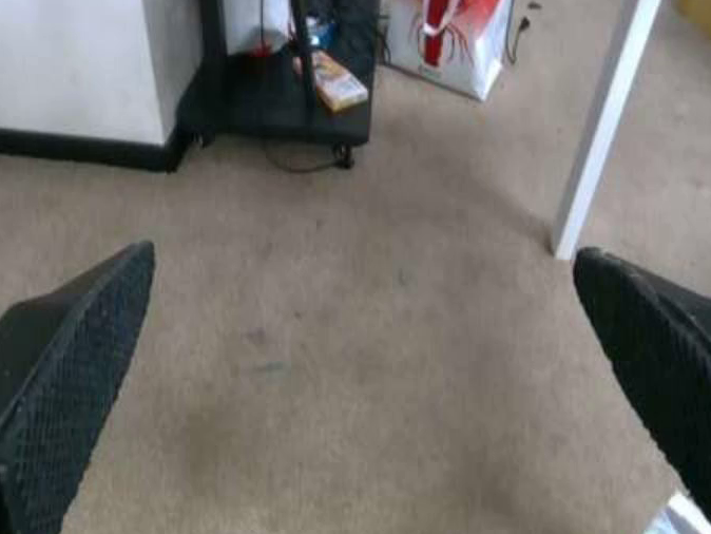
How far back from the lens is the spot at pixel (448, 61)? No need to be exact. roughly 130 cm
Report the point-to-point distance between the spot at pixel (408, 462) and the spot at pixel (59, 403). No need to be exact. roughly 66 cm
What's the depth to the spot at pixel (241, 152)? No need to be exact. roughly 111 cm
